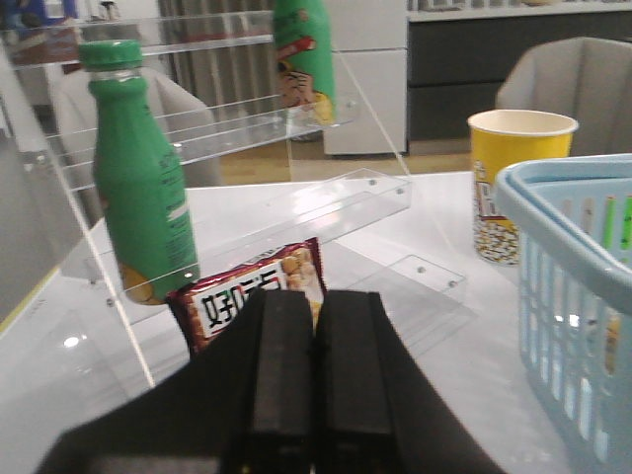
Imagine showing someone this image flipped left-to-right; which object would they see farther right, the green bottle at column 139, row 177 or the popcorn cup? -> The green bottle
Would a gripper starting at the left edge of the image have less or more risk of hitting the green bottle at column 139, row 177 than one at the right edge? -> More
Moving straight at a fixed speed, which of the popcorn cup or the green bottle at column 139, row 177 would take the camera more seconds to touch? -> The popcorn cup
To turn away from the popcorn cup, should the wrist camera pan left or right? -> Left
If someone wrongly assumed the green bottle at column 139, row 177 and the popcorn cup were equally far from the camera, would they underestimate or overestimate how big the green bottle at column 139, row 177 is compared with the popcorn cup? -> Overestimate
